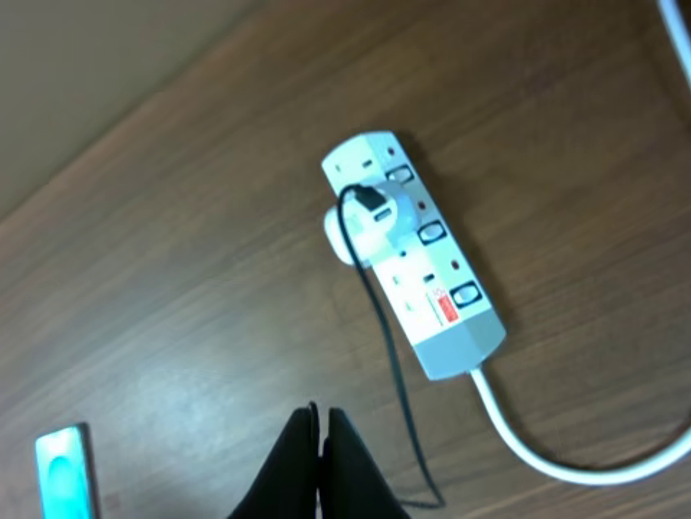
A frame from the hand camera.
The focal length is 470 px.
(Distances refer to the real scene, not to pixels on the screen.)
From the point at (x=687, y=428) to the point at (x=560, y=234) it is fifteen centimetres.
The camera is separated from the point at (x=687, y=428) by thirty-one centimetres.
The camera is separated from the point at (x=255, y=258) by forty-four centimetres.
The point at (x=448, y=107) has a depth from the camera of forty centimetres.
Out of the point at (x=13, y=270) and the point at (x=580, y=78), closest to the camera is the point at (x=580, y=78).
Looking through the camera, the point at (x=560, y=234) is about thirty-five centimetres away.
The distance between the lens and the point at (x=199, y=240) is forty-six centimetres.
